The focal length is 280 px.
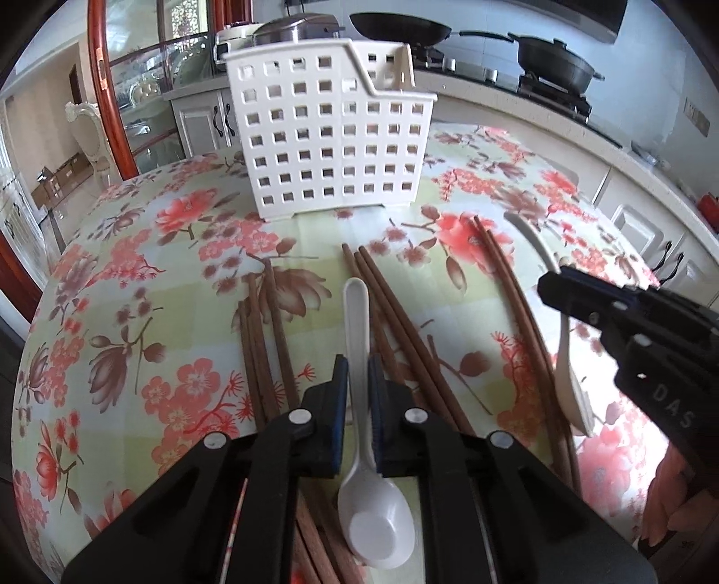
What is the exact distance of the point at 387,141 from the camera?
0.623 ft

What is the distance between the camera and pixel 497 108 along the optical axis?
405 millimetres

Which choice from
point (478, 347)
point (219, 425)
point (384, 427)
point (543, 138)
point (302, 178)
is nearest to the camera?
point (384, 427)

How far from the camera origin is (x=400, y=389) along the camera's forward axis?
0.096 m

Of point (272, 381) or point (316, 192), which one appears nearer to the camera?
point (272, 381)

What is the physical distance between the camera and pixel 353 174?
0.692ft

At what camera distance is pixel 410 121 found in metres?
0.178

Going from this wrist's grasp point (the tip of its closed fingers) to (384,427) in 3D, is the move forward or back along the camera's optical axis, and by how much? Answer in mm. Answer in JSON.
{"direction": "back", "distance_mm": 52}

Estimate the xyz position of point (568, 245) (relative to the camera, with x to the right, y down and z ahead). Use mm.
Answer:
(223, -53, 230)

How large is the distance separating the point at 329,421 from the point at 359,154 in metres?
0.189

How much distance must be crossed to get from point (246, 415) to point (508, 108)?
2.016 feet

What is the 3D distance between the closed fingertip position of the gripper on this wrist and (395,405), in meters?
0.045

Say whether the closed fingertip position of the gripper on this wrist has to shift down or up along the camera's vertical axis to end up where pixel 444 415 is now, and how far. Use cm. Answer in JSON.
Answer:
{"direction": "down", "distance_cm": 2.8}

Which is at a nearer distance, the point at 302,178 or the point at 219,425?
the point at 219,425

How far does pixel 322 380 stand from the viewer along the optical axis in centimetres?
14.7

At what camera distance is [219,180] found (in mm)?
285

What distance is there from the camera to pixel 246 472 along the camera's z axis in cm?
6.7

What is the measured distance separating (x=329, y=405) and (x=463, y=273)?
0.494 ft

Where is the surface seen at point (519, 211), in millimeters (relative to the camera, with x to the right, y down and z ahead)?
(178, -93, 261)

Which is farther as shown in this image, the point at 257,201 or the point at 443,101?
the point at 443,101

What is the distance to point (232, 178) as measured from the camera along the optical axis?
0.944 ft

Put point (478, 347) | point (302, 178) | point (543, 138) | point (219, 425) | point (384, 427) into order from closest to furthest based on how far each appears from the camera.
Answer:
point (384, 427), point (219, 425), point (478, 347), point (302, 178), point (543, 138)

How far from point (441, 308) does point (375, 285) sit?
0.152 ft

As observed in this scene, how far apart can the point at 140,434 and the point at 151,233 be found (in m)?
0.206

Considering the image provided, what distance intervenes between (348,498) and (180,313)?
162 millimetres

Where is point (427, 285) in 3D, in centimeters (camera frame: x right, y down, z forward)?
(4.8, -0.7, 19.0)

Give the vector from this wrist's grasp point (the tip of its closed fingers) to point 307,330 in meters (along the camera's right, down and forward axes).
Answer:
(-0.031, -0.014, 0.035)
